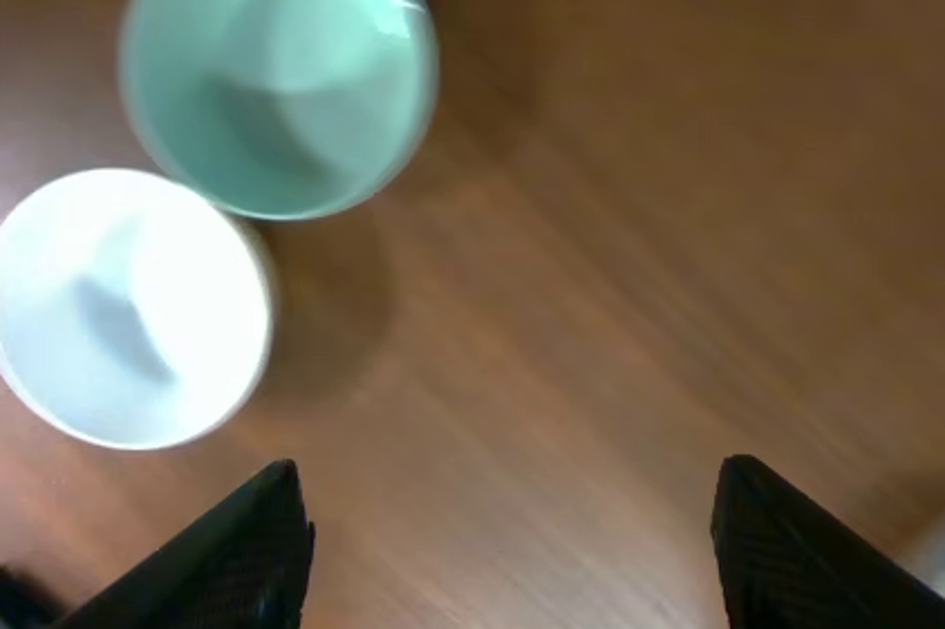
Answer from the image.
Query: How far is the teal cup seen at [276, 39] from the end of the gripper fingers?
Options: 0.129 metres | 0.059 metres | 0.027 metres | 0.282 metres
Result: 0.282 metres
